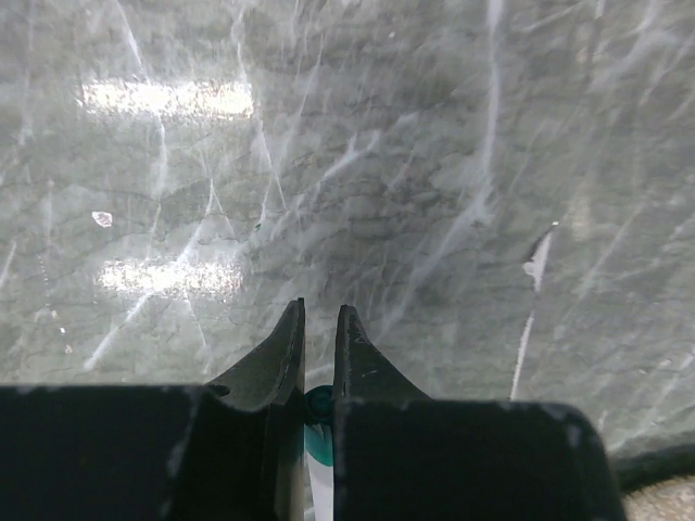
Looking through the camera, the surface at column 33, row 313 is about 0.166m away.
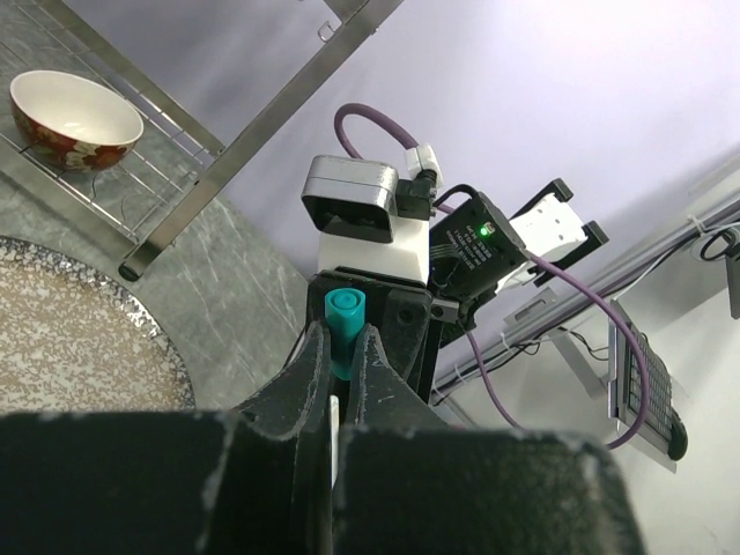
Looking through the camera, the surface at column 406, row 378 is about 0.215m away.
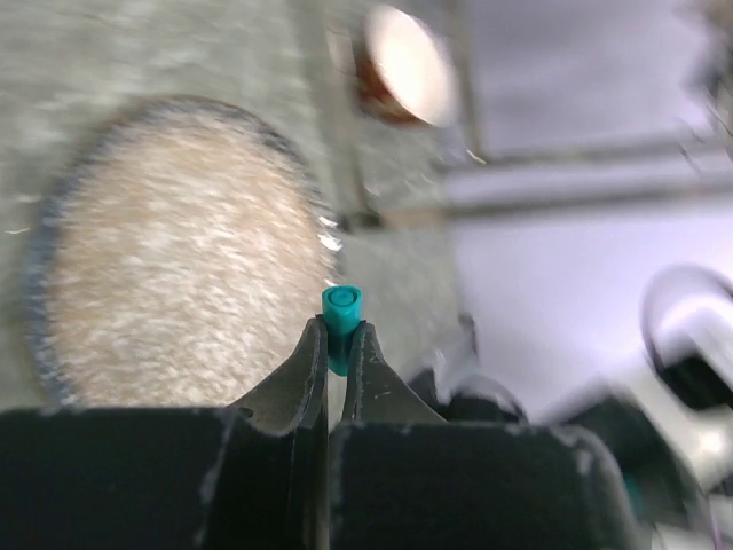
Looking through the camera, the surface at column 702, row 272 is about 0.618m away.
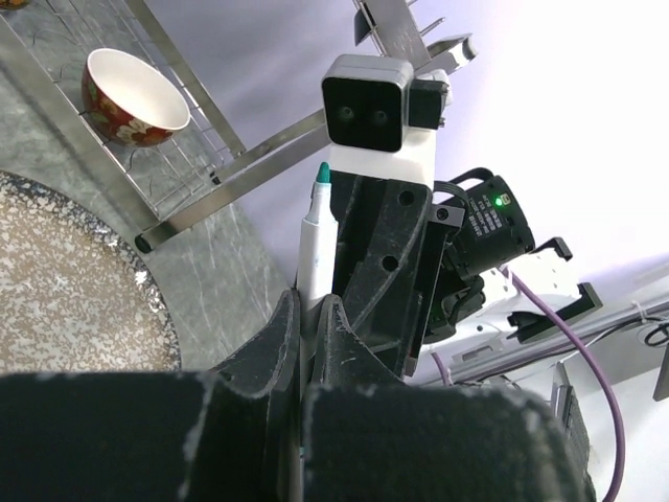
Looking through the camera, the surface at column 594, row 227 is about 0.745m away.
